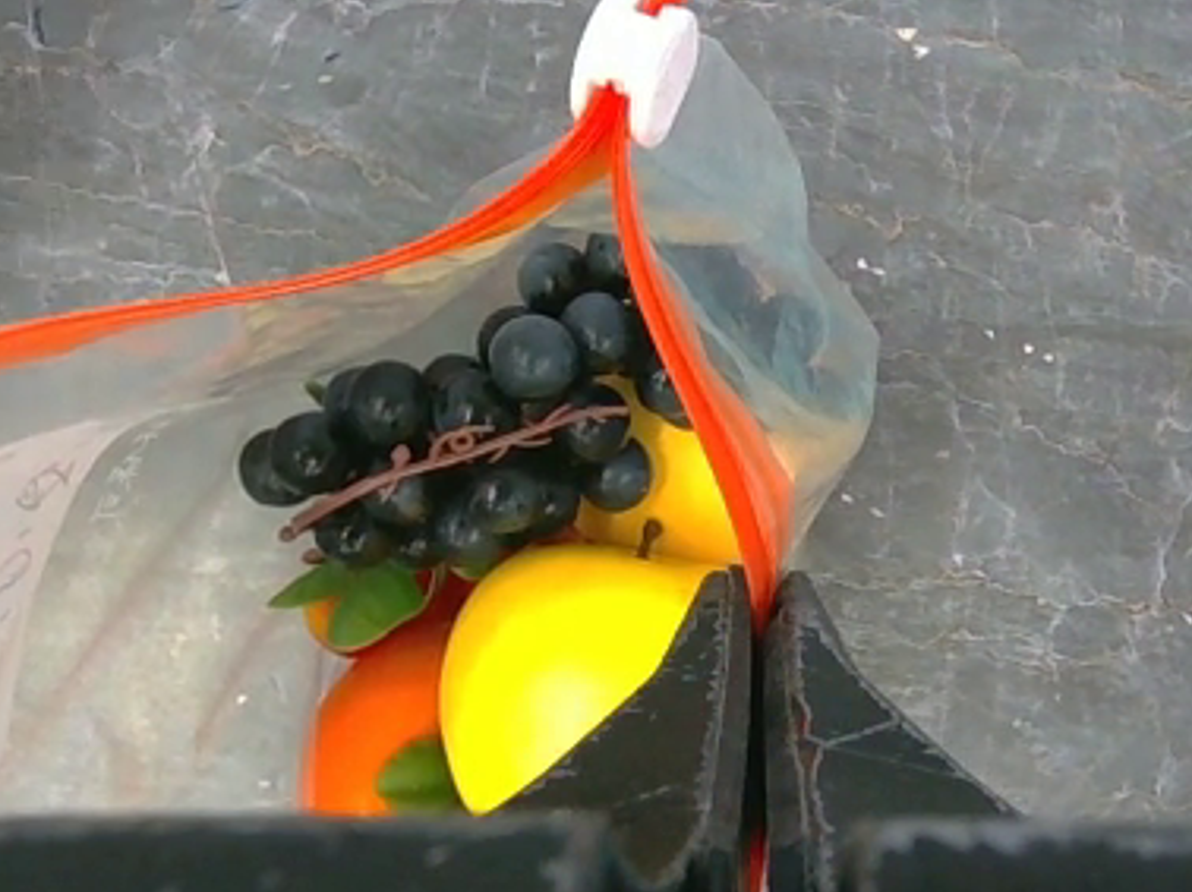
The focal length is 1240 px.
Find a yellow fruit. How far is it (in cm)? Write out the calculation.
Location: (569, 625)
Edge pixels: (446, 736), (646, 558)
Span in the image = √((646 - 446)² + (736 - 558)²) = 268 px
Physical span ≈ 5.7 cm
Distance = focal length × physical span / span in the image = 1240 × 5.7 / 268 = 26.4 cm
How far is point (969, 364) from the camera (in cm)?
39.9
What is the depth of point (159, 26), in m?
0.373
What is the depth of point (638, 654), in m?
0.255
